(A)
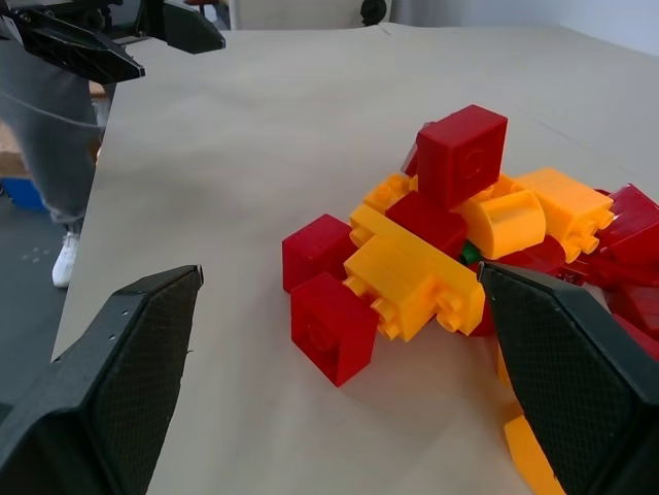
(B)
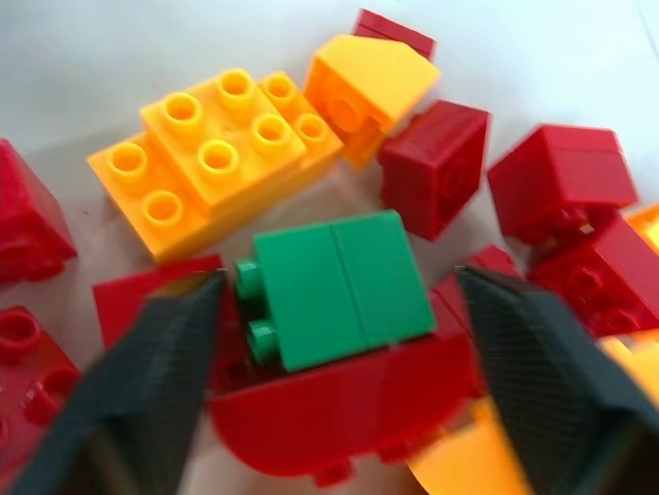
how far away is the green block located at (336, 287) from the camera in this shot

It's roughly 3.8 in from the lens.

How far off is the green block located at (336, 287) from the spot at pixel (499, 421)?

Roughly 1.7 in.

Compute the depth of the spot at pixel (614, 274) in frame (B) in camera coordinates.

Roughly 4.5 in from the viewpoint.

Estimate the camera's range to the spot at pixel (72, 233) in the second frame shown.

4.4 in, roughly.

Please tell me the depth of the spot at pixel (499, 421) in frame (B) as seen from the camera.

The depth is 3.1 in.

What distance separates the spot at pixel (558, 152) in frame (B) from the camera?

About 4.9 in.

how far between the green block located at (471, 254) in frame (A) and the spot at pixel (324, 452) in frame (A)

They're about 4.1 in apart.

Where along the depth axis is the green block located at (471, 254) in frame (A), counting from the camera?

The green block located at (471, 254) in frame (A) sits about 7.1 in away.

